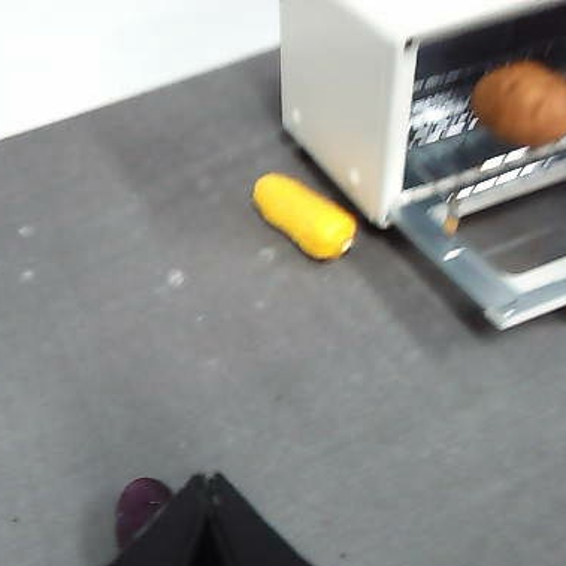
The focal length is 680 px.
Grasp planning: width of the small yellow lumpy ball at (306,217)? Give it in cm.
To fit around the small yellow lumpy ball at (306,217), the fingers should spread 4.7 centimetres.
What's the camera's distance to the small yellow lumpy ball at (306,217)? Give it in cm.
The distance from the camera to the small yellow lumpy ball at (306,217) is 61.3 centimetres.
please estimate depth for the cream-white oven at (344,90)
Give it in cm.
From the viewpoint of this photo, the cream-white oven at (344,90) is 57.7 centimetres away.
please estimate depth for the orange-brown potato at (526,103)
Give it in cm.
From the viewpoint of this photo, the orange-brown potato at (526,103) is 53.4 centimetres away.
